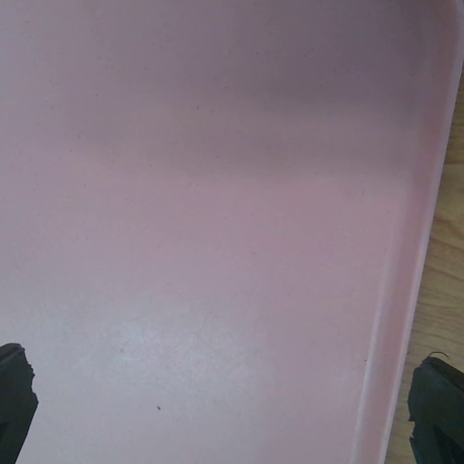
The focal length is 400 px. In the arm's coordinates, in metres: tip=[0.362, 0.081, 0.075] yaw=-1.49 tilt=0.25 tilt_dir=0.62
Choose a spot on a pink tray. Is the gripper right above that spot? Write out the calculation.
Pink tray: pixel (166, 191)
Going straight down, the gripper lands at: (246, 282)
Error right in the picture ≈ -0.031 m
Error up in the picture ≈ 0.036 m
Picture right, in the arm's axes = (cos(yaw), sin(yaw)) = (cos(-1.49), sin(-1.49)) = (0.081, -0.997)
Picture up, in the arm's axes = (-sin(yaw), cos(yaw)) = (0.997, 0.081)
Move = error right × picture right + error up × picture up = -0.031 × (0.081, -0.997) + 0.036 × (0.997, 0.081) = (0.033, 0.034) m
Target = tip + move = (0.362, 0.081) + (0.033, 0.034) = (0.395, 0.115) m
Length of the move = √(0.033² + 0.034²) = 0.047 m
Lined up (within 0.02 m)? 0.047 ≥ 0.02, so no
